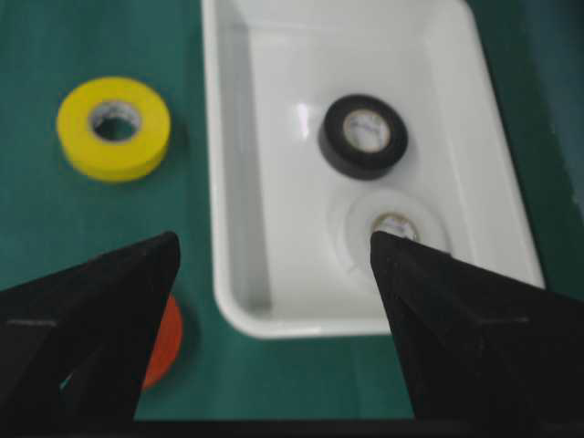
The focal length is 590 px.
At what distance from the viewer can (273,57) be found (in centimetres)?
48.1

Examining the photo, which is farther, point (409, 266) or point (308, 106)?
point (308, 106)

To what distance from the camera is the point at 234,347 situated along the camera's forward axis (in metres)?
0.39

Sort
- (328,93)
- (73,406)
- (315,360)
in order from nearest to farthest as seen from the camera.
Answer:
(73,406) < (315,360) < (328,93)

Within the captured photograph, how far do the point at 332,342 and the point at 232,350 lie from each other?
6.8 cm

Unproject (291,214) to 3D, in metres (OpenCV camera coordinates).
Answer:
(0.003, -0.010, 0.429)

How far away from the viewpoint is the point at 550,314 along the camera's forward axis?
0.09 metres

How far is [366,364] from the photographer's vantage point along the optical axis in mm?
398

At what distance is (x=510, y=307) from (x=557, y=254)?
1.342 feet

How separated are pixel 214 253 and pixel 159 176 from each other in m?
0.09

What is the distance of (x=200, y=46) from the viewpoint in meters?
0.47

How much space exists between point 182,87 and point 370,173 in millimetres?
158

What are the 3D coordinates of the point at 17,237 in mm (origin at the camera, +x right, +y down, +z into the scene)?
(-175, 6, 383)

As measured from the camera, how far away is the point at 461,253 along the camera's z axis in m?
0.45

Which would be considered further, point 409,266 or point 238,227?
point 238,227

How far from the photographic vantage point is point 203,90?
18.01 inches

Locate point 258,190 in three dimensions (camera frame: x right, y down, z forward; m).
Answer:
(-0.021, -0.028, 0.431)

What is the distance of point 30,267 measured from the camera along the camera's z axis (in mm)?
377

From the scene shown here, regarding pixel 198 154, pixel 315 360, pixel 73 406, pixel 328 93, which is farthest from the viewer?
pixel 328 93

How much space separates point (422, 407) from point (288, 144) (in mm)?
346

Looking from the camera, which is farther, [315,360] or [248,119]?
[248,119]

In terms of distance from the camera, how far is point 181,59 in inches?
18.25

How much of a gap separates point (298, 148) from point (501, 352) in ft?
1.24
